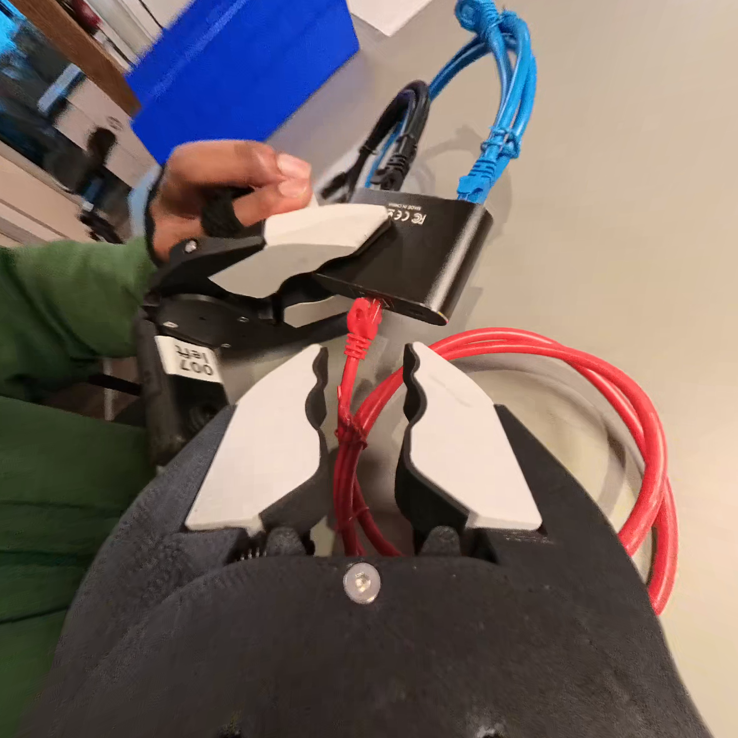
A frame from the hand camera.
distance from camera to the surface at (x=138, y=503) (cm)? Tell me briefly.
Maybe 6.6 centimeters.

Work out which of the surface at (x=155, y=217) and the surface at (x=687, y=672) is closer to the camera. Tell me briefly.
The closer one is the surface at (x=687, y=672).

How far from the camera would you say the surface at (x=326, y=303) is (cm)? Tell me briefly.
Somewhere near 18.8 centimeters.

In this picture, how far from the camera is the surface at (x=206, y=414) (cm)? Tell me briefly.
It's about 18.1 centimeters away.

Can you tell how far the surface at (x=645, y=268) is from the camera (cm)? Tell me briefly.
It's 16.5 centimeters away.

